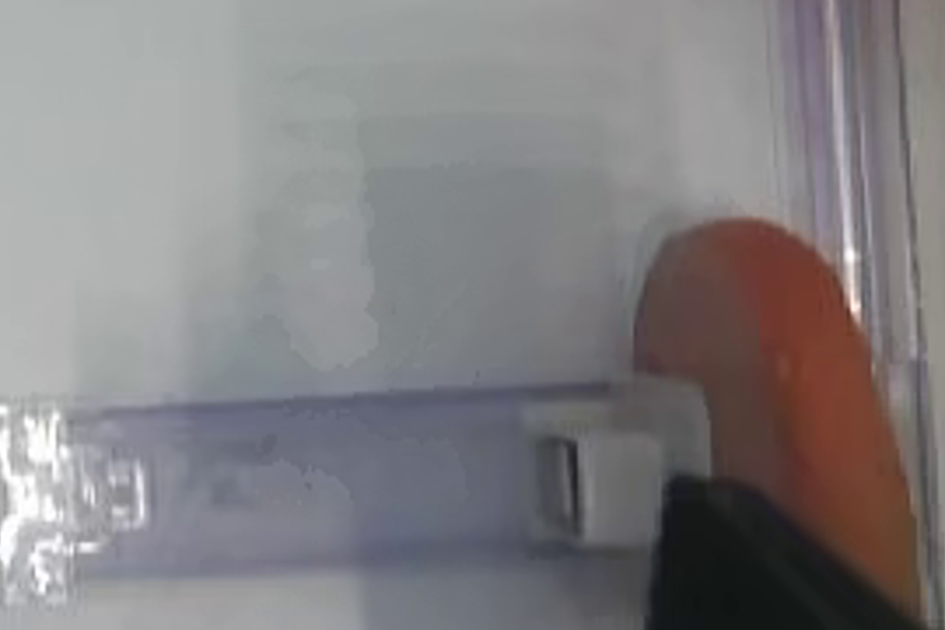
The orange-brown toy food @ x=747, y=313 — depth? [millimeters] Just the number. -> 270
